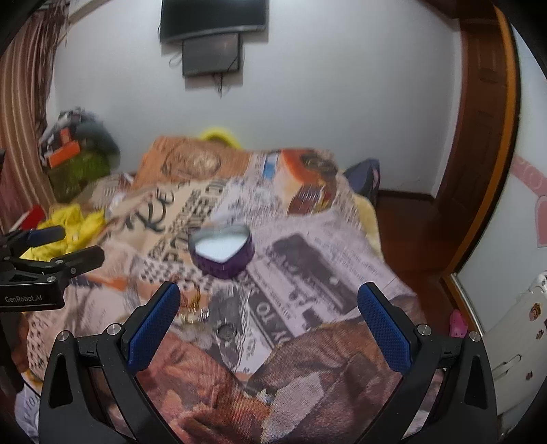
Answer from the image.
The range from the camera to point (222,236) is 34.2 centimeters.
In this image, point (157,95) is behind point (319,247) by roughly 85.5 centimeters.
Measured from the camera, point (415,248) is 121.2 centimeters away.
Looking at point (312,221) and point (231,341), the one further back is point (312,221).
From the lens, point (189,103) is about 126.0 centimeters away.
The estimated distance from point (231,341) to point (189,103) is 154.6 centimeters.
